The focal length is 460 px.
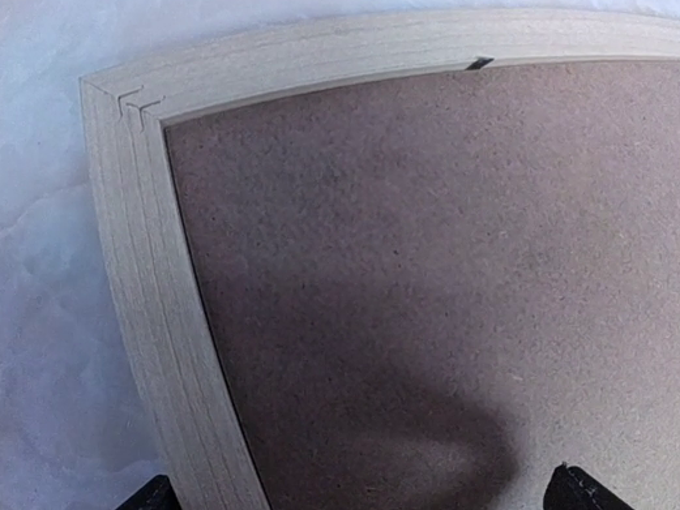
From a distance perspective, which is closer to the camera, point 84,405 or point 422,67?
point 84,405

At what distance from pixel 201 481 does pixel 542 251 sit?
0.349ft

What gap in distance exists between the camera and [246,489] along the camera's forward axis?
0.095m

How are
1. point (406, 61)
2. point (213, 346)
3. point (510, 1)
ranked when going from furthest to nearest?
point (510, 1) → point (406, 61) → point (213, 346)

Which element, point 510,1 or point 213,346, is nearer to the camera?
point 213,346

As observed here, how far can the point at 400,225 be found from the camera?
0.118 metres

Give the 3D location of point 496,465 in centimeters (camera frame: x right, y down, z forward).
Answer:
(4.1, 5.6, 10.9)

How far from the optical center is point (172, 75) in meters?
0.113

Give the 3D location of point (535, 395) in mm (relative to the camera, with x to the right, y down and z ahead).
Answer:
(53, 38, 113)

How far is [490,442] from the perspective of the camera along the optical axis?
110 mm

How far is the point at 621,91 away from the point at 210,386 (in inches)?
6.36

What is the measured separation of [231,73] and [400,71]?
4.7 centimetres

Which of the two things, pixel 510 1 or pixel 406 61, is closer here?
pixel 406 61

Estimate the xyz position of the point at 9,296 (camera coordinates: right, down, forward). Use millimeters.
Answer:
(-90, 10, 103)

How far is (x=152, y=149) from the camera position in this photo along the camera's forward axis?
10.8cm

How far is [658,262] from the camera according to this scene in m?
0.126

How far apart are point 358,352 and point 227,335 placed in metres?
0.032

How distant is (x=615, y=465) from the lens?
0.112 m

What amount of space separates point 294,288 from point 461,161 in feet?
0.188

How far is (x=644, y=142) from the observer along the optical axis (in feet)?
0.440

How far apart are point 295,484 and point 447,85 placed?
4.58 inches

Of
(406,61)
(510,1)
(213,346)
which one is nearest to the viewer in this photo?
(213,346)

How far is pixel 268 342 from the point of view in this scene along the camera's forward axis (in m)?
0.109
